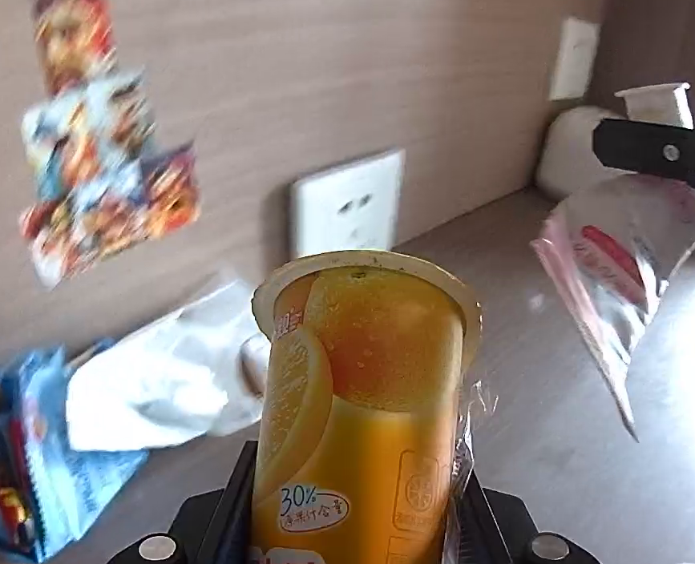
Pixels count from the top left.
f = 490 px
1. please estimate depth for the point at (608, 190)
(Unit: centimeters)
About 15.3 centimeters.
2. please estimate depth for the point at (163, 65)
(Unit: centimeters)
About 18.5 centimeters.
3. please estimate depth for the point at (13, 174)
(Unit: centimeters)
About 16.0 centimeters.
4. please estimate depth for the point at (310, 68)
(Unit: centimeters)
About 23.9 centimeters.
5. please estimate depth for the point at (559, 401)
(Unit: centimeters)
About 26.3 centimeters.
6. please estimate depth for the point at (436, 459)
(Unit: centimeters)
About 8.8 centimeters.
